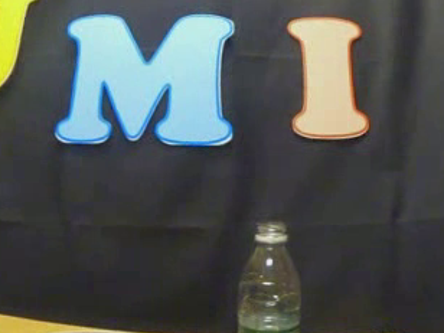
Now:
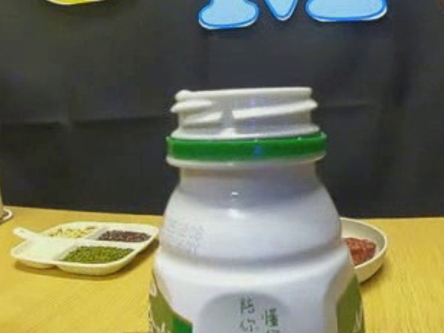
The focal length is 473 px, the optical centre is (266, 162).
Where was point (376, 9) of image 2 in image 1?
[222, 135]
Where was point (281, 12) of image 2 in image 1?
[132, 132]
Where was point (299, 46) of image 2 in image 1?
[145, 167]
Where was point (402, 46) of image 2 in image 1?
[246, 170]
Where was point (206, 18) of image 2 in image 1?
[62, 131]
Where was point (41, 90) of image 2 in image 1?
out of view
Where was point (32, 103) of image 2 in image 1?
out of view
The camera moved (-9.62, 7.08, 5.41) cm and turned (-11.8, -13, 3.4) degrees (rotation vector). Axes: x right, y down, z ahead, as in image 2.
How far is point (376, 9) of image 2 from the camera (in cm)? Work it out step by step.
In image 1: (222, 135)
Lens distortion: too large to triangulate
Depth ≈ 79.9 cm
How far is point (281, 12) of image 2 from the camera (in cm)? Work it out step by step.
In image 1: (132, 132)
Lens distortion: too large to triangulate
Depth ≈ 81.9 cm
